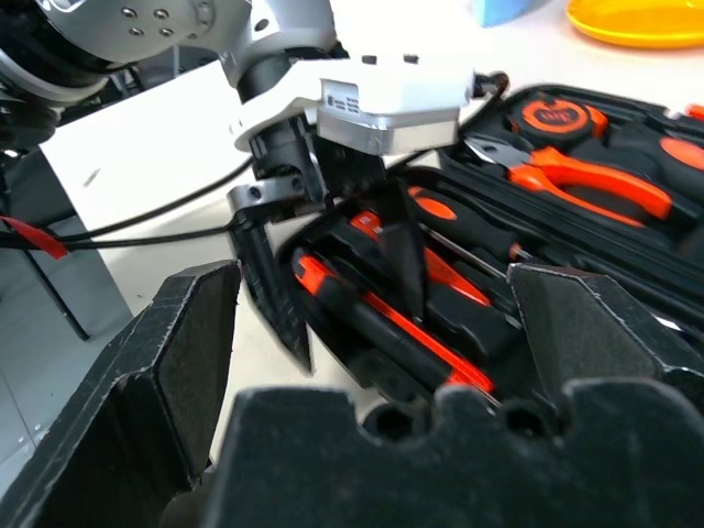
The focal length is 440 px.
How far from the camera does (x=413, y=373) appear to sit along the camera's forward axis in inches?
8.02

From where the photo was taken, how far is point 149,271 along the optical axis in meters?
0.316

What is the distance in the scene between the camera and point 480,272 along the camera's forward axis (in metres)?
0.241

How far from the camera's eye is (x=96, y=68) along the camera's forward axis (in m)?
0.216

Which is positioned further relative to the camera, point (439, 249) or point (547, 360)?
point (439, 249)

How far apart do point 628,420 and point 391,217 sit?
0.188m

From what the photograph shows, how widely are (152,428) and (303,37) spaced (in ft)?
0.570

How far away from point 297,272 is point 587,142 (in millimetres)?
216

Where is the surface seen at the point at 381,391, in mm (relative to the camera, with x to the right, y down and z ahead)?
(16, 61, 206)

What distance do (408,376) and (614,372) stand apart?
0.461 feet

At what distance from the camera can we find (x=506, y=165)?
0.291 meters

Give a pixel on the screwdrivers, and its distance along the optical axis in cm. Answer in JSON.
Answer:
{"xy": [441, 276], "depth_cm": 23.8}

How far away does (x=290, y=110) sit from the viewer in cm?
17.0

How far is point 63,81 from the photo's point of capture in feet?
0.727

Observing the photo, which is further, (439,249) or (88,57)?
(439,249)

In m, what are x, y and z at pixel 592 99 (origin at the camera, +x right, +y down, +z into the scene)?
(0.184, -0.121, 0.326)

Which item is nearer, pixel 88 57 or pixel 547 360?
pixel 547 360

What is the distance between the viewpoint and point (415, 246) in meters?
0.224
